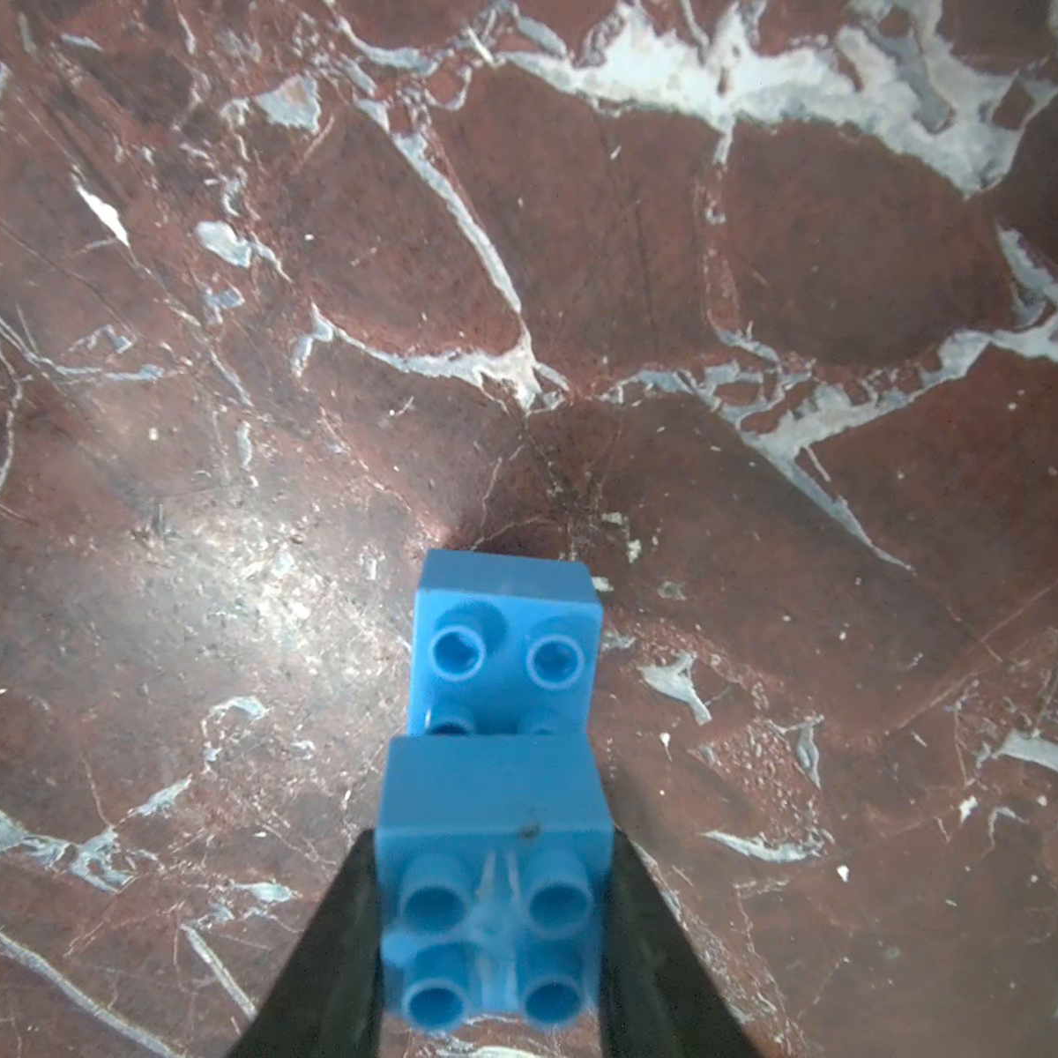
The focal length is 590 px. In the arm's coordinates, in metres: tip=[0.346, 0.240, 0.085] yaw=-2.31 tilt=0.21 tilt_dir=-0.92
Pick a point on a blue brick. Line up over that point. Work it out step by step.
Blue brick: at (493, 809)
Where the gripper would land: (491, 859)
Error right in the image ≈ 0.000 m
Error up in the image ≈ 0.016 m
Image right, in the arm's axes = (cos(yaw), sin(yaw)) = (cos(-2.31), sin(-2.31)) = (-0.674, -0.739)
Image up, in the arm's axes = (-sin(yaw), cos(yaw)) = (0.739, -0.674)
Move = error right × image right + error up × image up = 0.000 × (-0.674, -0.739) + 0.016 × (0.739, -0.674) = (0.012, -0.011) m
Goal = tip + move = (0.346, 0.240) + (0.012, -0.011) = (0.358, 0.229) m
Length of the move = √(0.012² + (-0.011)²) = 0.016 m
Lined up to begin with (within 0.02 m)? 0.016 < 0.02, so yes
